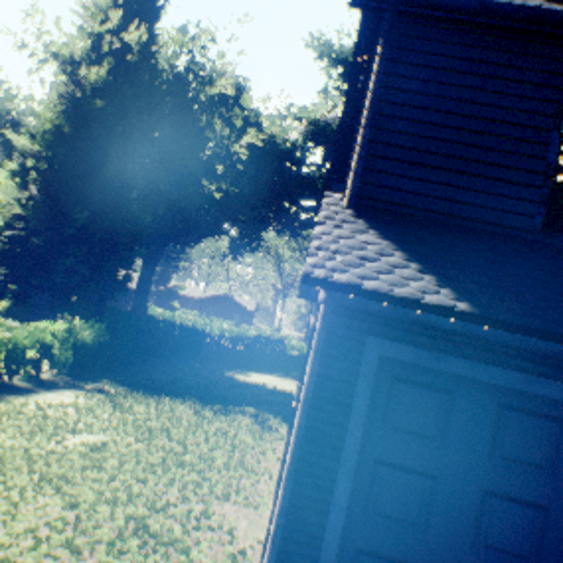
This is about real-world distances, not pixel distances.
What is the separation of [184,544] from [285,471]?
180 cm

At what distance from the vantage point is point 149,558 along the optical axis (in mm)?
7082

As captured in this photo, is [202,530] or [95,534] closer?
[95,534]

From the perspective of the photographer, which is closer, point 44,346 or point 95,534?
point 95,534

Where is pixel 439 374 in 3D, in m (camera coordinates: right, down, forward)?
(1.66, 0.97, 7.21)

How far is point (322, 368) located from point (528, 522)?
2548mm

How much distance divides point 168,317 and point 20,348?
59997 mm

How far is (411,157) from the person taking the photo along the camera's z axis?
733 cm

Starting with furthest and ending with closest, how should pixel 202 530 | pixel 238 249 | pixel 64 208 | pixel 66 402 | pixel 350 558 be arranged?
pixel 238 249, pixel 64 208, pixel 66 402, pixel 202 530, pixel 350 558

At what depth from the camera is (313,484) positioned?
23.4ft

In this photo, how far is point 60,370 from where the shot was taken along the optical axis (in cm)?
2255

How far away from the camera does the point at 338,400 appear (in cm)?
718

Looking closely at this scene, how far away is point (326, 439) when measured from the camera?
282 inches

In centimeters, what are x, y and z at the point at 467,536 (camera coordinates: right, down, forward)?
(186, 260, 709)

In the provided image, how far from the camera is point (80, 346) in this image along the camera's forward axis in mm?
24493

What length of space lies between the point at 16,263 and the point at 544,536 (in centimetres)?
3437

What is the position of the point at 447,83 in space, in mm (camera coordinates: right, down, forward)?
(1874, -2303, 7374)

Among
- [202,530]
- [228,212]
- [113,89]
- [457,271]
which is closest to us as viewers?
[457,271]

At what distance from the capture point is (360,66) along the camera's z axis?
49.3 feet

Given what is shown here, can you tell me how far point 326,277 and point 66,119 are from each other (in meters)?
33.6

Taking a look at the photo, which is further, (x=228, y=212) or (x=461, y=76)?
(x=228, y=212)

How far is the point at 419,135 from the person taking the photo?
7.34 m

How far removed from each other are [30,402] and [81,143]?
24.0 metres
